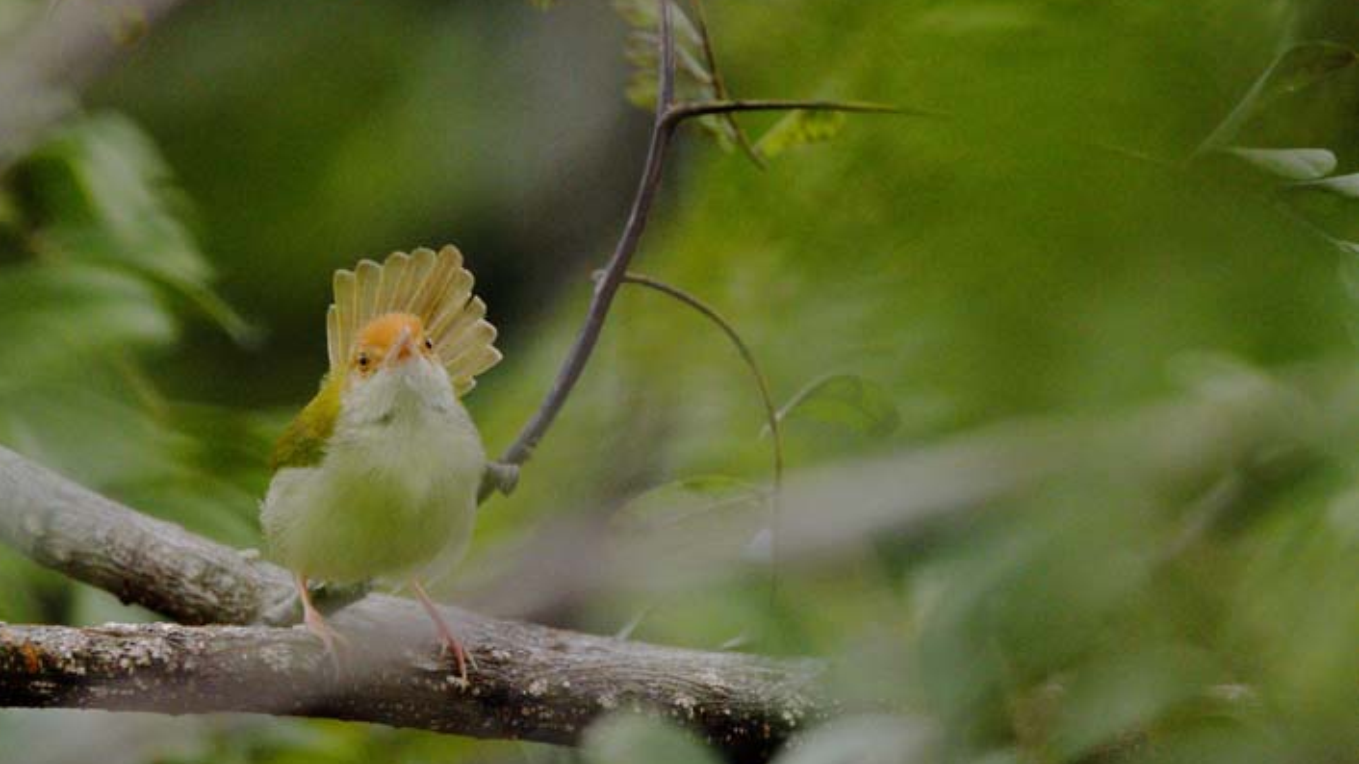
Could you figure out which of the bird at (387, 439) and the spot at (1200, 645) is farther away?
The bird at (387, 439).
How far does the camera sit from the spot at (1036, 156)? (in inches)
11.5 in.
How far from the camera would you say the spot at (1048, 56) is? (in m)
0.290 m.
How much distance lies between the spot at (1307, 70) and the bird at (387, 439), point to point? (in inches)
10.8 in.
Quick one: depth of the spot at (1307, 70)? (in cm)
35.8 cm.
